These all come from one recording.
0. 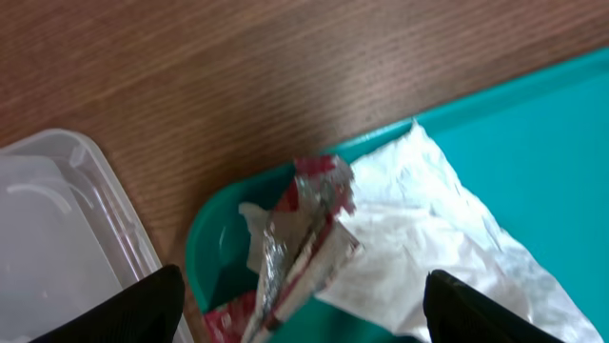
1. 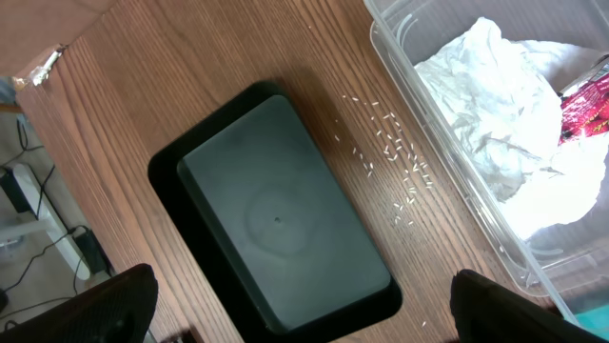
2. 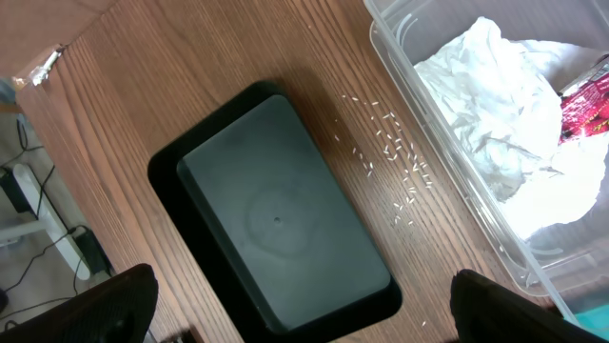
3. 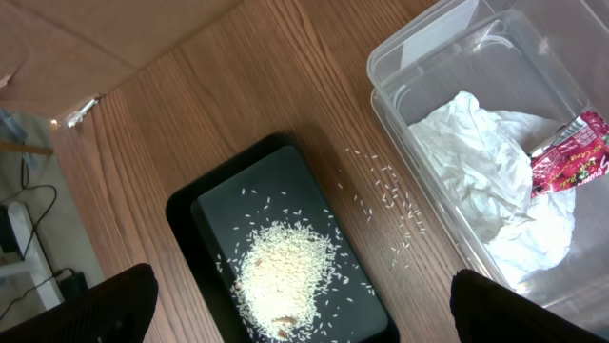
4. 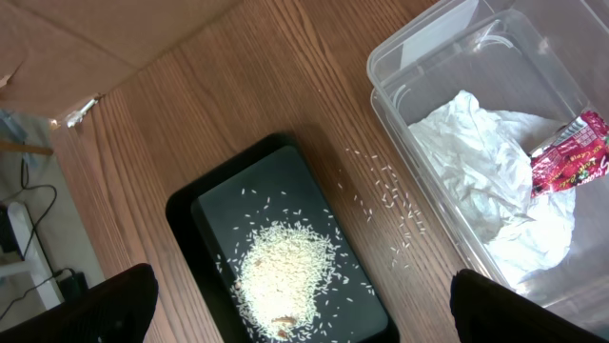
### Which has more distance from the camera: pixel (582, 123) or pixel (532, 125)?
pixel (532, 125)

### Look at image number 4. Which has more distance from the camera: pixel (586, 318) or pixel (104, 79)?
pixel (104, 79)

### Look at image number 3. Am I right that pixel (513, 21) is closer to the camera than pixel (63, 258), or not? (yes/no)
yes

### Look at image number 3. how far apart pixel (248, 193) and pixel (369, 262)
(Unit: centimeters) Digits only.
17.2

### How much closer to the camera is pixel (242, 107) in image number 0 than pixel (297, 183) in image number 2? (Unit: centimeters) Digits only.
17.1

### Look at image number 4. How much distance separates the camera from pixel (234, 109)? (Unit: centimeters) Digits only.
41.3

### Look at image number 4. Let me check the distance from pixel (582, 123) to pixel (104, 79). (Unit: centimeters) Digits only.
56.2

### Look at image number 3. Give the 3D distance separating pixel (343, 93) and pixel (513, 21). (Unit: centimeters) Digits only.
20.1

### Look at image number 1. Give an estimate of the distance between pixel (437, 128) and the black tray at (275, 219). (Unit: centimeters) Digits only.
20.3

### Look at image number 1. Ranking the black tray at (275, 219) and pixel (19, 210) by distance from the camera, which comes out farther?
pixel (19, 210)

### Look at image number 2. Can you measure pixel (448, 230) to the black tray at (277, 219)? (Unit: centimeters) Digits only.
18.7

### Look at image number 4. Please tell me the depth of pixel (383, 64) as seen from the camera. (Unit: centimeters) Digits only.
29.5

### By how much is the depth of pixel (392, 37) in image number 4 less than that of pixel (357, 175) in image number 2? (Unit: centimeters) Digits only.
6.7

